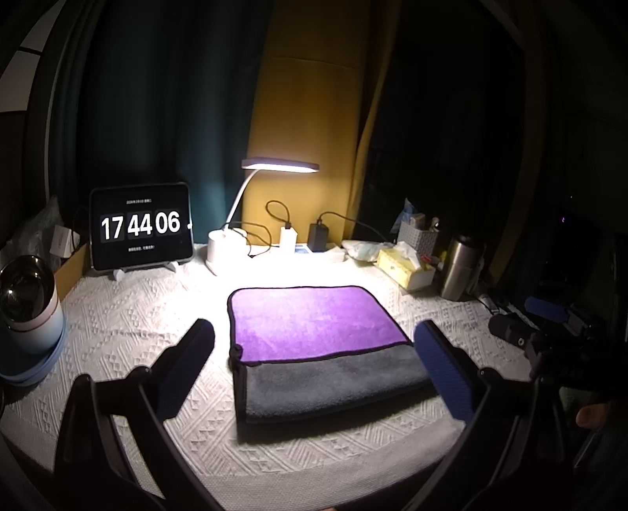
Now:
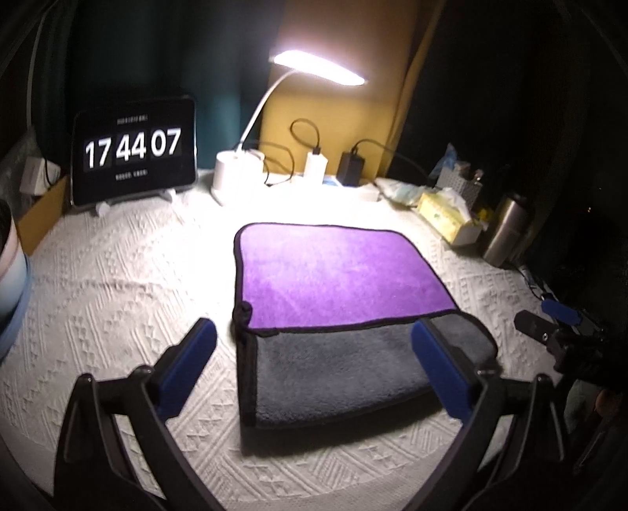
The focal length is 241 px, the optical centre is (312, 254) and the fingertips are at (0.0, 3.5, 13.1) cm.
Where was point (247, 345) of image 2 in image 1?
[240, 372]
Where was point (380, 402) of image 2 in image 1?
[333, 405]
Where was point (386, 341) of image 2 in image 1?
[341, 366]
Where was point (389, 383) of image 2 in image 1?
[341, 393]
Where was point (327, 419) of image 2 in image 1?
[294, 416]
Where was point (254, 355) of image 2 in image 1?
[245, 377]
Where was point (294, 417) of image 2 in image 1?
[272, 413]
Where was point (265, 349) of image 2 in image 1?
[252, 374]
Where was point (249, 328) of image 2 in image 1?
[241, 361]
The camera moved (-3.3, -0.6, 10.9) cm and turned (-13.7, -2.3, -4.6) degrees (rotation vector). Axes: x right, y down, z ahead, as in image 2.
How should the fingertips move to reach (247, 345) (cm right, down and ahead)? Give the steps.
In image 1: (240, 372)
Lens distortion: too large to triangulate
Estimated depth ≈ 19.5 cm
Right of the camera ≈ -5.7 cm
Down from the camera ≈ 8.0 cm
Offset = (right, down, depth) - fingertips = (-5.7, 8.0, 19.5) - (0.0, 3.5, 13.1) = (-5.7, 4.5, 6.4) cm
Between the fingers? no
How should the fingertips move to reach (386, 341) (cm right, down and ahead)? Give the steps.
In image 1: (341, 366)
Lens distortion: too large to triangulate
Estimated depth ≈ 23.4 cm
Right of the camera ≈ 7.8 cm
Down from the camera ≈ 9.2 cm
Offset = (right, down, depth) - fingertips = (7.8, 9.2, 23.4) - (0.0, 3.5, 13.1) = (7.8, 5.7, 10.3) cm
Between the fingers? no
